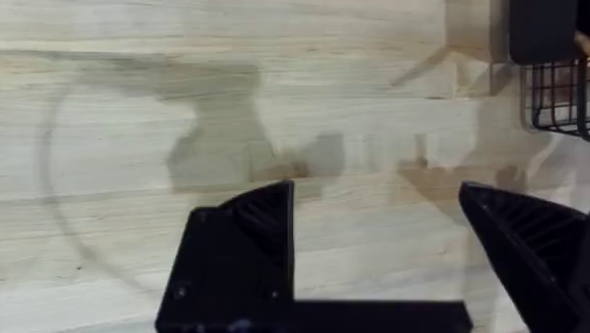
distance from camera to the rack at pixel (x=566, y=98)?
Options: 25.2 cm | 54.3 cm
54.3 cm
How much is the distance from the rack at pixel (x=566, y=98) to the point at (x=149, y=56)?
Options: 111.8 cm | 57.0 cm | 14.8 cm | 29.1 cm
57.0 cm
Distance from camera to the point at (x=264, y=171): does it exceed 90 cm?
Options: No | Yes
No
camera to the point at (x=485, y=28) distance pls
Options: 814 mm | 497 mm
497 mm
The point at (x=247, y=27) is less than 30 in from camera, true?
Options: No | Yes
Yes
